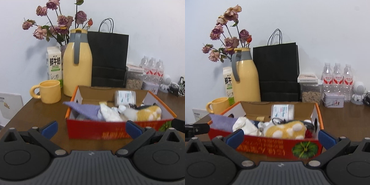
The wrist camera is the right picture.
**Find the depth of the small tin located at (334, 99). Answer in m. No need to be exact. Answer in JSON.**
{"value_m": 0.52}

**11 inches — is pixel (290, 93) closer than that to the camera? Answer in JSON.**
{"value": false}

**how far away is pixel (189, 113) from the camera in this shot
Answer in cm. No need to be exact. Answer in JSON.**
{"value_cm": 116}

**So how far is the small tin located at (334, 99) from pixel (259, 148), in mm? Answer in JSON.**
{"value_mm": 442}

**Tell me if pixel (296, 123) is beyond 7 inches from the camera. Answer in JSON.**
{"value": true}

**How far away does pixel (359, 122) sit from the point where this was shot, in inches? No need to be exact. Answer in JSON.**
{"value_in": 15}

